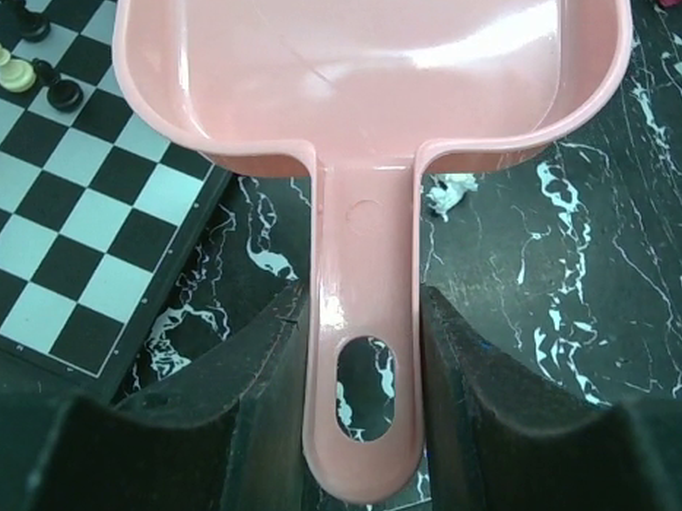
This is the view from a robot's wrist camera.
The point at x=602, y=291 and the point at x=523, y=155 differ in depth, and the closer of them is the point at x=523, y=155.
The point at x=97, y=196 and the point at x=289, y=27 differ in depth, and the closer of them is the point at x=289, y=27.
The point at x=395, y=66 and the point at x=175, y=352 differ in depth, and the closer of them is the point at x=395, y=66.
In camera coordinates, the point at x=6, y=316 has a depth of 37.3 cm.
Straight-line distance, the point at x=6, y=316 to the point at x=523, y=155: 35.4 cm.
